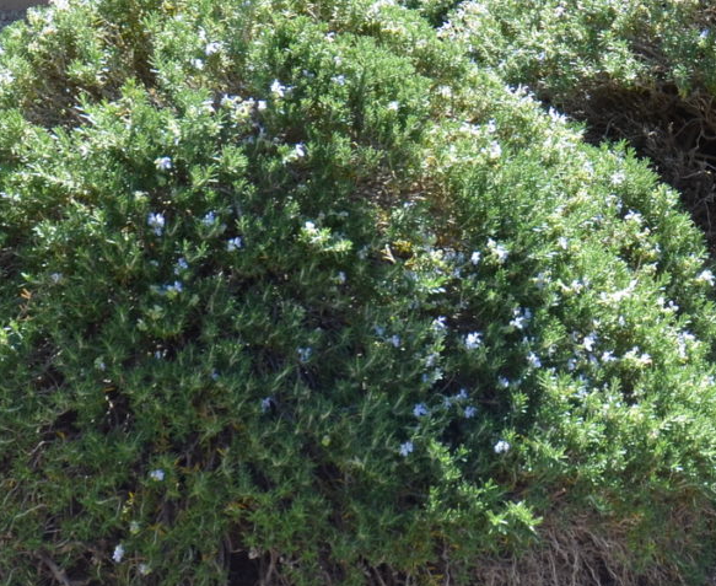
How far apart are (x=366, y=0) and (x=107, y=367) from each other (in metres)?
1.19

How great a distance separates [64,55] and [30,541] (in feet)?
3.91

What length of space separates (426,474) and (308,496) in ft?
0.77

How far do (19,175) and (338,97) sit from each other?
0.70 m

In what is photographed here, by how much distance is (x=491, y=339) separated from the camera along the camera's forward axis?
2966mm

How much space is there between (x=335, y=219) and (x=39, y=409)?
0.71 m

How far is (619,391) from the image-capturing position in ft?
9.89

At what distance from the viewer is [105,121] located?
10.1 ft

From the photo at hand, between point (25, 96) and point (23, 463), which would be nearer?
point (23, 463)

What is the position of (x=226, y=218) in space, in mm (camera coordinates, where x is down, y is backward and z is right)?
(-154, -2952, -270)

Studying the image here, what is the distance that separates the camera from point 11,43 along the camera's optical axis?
11.5 feet

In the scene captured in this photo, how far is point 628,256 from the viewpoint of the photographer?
3.43 metres

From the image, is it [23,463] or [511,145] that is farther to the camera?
[511,145]

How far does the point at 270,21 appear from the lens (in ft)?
11.0

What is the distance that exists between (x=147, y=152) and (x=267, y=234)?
12.2 inches

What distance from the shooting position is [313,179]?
9.97 feet

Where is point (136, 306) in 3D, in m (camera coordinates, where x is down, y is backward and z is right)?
(0.03, -2.90, -0.44)

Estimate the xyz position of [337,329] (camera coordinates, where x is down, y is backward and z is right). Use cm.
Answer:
(8, -296, -4)

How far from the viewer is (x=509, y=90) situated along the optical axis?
3.72 meters

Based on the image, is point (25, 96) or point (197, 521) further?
point (25, 96)

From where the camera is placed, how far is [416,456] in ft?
9.26
